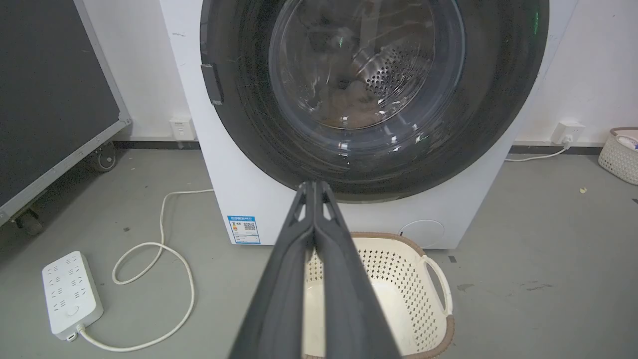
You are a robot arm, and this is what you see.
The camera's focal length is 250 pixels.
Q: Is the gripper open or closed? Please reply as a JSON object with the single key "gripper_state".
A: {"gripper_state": "closed"}
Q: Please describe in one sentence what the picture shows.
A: The picture shows a white washing machine with a dark round door on a grey floor, with a cream basket in front of it, a white power strip with a cable to the left, and a gripper in the foreground.
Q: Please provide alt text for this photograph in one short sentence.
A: A gripper points toward a front-loading washing machine with a laundry basket on the floor before it.
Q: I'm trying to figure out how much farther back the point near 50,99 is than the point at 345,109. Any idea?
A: 0.248 m
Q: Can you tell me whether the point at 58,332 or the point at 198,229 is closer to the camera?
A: the point at 58,332
